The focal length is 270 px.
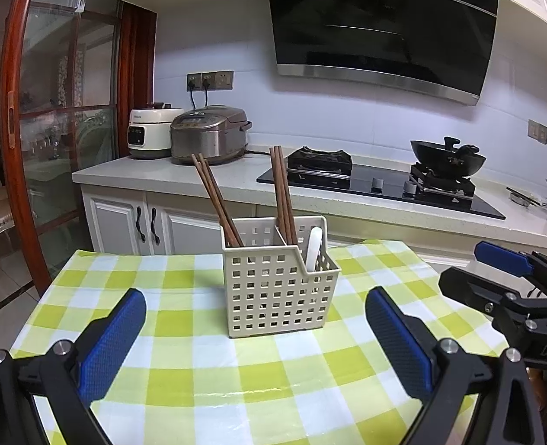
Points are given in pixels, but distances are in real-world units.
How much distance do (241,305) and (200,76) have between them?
1237 mm

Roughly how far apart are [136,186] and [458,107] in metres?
1.379

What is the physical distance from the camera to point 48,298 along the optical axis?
0.341 m

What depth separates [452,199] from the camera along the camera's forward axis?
0.722m

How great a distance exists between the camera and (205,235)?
804 mm

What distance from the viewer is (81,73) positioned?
87.9 cm

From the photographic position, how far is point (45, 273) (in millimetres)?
841

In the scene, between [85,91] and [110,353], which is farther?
[85,91]

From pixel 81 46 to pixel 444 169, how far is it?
1.611 meters

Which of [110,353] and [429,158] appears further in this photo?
[429,158]

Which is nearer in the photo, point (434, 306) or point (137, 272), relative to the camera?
point (434, 306)

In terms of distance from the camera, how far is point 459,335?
337 mm

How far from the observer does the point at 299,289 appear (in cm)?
32.8

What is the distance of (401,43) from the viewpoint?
2.490 feet

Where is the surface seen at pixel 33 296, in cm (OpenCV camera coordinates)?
(-157.8, 51.0, 118.6)

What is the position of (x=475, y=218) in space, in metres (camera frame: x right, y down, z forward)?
(0.563, -0.007, 0.585)

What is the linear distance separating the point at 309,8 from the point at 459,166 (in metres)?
0.763

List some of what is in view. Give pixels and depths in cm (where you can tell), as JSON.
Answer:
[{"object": "counter", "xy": [159, 171]}, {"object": "cream perforated plastic utensil caddy", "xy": [279, 291], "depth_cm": 32.2}]
